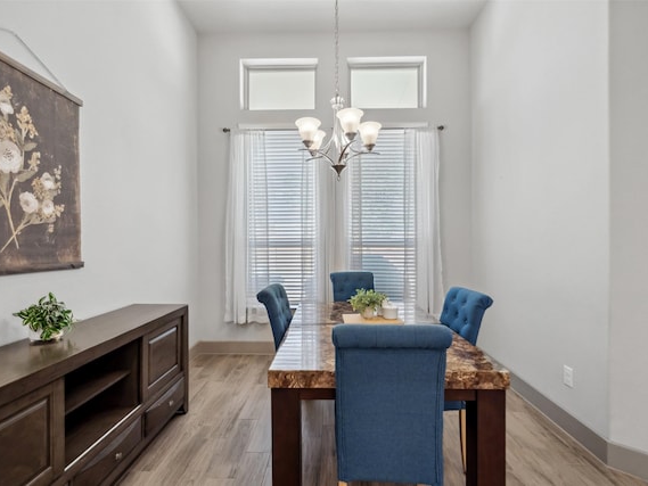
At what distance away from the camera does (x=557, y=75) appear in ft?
8.27

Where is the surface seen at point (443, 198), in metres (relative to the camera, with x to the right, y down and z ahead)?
(1.39, -0.52, 4.09)

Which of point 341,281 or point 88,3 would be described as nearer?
point 88,3

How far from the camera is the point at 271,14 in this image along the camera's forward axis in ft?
12.4

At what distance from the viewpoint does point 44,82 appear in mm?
1893

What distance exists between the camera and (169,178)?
3.41 m

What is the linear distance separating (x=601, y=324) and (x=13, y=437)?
2842 millimetres

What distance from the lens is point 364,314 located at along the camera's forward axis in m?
2.26

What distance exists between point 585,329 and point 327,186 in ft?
8.95

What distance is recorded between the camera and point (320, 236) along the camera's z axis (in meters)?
4.05

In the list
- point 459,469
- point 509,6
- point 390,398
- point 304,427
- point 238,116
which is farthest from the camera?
point 238,116

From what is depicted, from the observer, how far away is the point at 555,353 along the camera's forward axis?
253 cm

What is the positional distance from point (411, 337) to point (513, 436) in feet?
5.84

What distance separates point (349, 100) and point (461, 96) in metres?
1.31

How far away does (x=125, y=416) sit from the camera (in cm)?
192

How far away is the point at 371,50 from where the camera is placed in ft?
13.4

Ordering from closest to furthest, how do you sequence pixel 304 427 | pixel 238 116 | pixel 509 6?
pixel 304 427
pixel 509 6
pixel 238 116

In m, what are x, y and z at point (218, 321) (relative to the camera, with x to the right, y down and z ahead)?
(-1.25, 0.93, 4.15)

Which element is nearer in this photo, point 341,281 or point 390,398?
point 390,398

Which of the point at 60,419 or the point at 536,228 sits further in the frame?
the point at 536,228

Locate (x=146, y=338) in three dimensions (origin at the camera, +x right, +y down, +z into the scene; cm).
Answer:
(-106, 57, 209)

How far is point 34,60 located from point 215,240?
97.8 inches

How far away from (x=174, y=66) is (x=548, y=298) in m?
3.98
